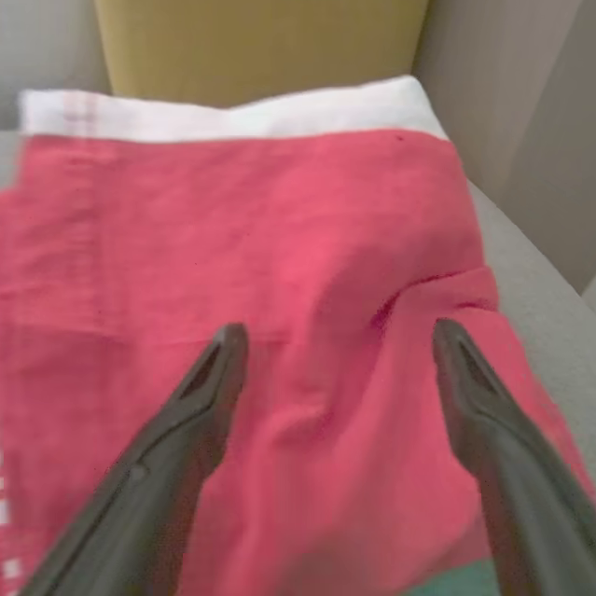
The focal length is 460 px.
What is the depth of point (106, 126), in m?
0.130
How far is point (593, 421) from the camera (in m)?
0.239
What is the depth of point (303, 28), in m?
0.409
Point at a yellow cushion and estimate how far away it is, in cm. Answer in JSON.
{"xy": [251, 13], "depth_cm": 38.7}
